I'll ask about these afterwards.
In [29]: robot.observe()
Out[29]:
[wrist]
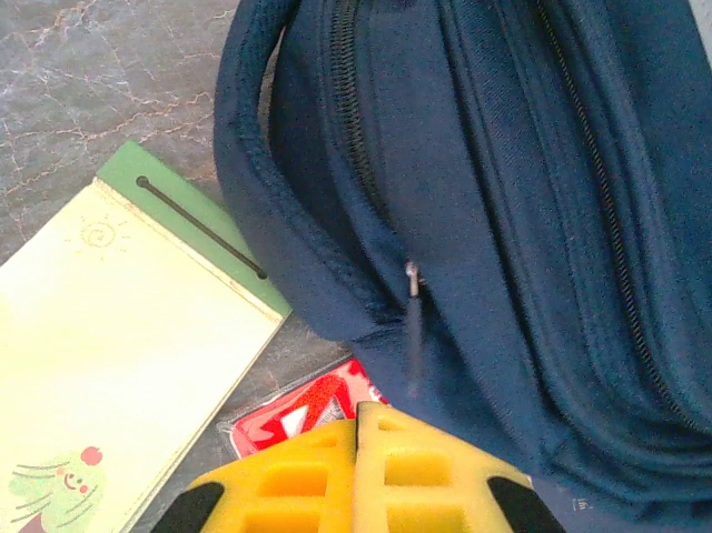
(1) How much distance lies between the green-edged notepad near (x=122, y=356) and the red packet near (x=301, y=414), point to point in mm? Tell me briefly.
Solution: Straight line: 70 millimeters.
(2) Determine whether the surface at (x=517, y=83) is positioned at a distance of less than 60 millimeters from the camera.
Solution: No
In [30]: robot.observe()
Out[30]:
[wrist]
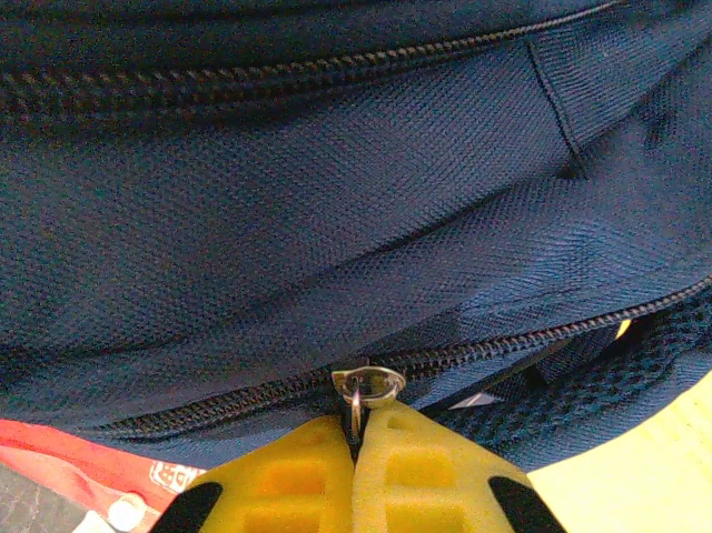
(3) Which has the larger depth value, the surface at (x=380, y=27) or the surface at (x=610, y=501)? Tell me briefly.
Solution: The surface at (x=610, y=501), I'd say.
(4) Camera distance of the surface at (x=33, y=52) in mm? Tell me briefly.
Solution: Maybe 65 millimeters.
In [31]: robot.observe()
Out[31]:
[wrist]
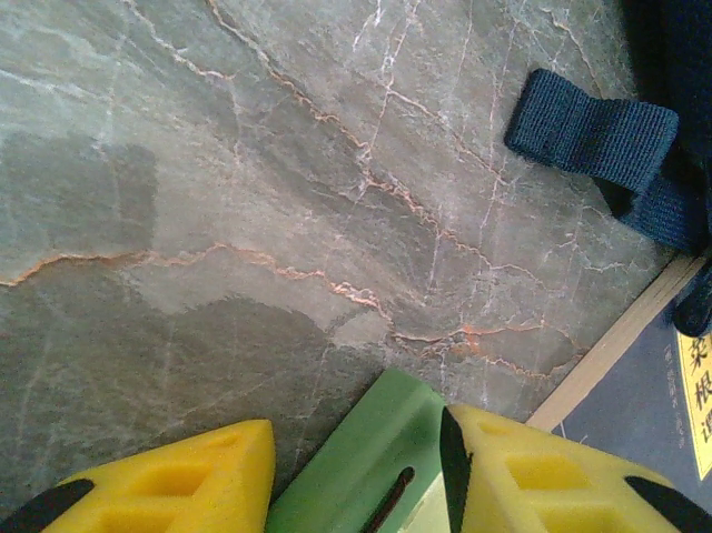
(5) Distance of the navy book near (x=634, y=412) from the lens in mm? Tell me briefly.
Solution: 168 millimeters, roughly.
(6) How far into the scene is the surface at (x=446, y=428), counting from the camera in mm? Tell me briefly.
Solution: The depth is 86 millimeters.
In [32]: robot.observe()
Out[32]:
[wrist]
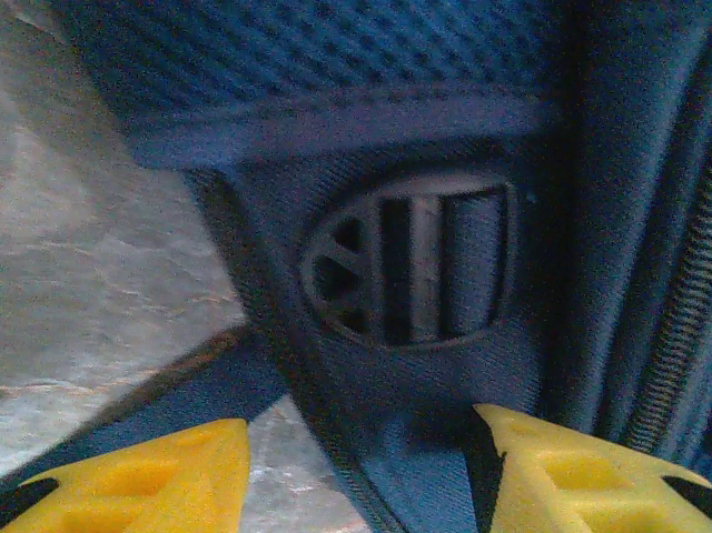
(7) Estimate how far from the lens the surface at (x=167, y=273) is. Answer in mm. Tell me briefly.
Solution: About 119 millimeters from the camera.
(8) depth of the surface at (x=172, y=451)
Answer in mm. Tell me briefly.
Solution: 74 millimeters.
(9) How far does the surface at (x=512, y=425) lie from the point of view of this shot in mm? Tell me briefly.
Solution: It's roughly 81 millimeters from the lens.
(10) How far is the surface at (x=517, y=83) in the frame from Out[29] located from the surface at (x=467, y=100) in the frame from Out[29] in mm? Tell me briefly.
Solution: About 21 millimeters.
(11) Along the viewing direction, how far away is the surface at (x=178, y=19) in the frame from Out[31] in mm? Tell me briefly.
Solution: That's 76 millimeters.
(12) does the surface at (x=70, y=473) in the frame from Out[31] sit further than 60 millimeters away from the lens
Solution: Yes
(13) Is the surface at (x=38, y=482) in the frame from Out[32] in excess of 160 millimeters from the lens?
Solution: No
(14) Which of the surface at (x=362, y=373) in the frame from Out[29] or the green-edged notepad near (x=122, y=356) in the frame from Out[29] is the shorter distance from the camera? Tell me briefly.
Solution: The green-edged notepad near (x=122, y=356) in the frame from Out[29] is nearer.
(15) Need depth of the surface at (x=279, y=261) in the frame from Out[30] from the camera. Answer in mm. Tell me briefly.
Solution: That's 83 millimeters.
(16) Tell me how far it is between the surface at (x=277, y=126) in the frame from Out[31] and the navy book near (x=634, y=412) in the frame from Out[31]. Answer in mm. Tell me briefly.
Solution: I'd say 170 millimeters.
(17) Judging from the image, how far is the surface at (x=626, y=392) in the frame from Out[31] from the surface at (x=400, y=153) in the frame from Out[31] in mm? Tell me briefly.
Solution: Roughly 130 millimeters.
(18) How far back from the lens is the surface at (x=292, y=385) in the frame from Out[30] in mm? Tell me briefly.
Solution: Close to 94 millimeters.
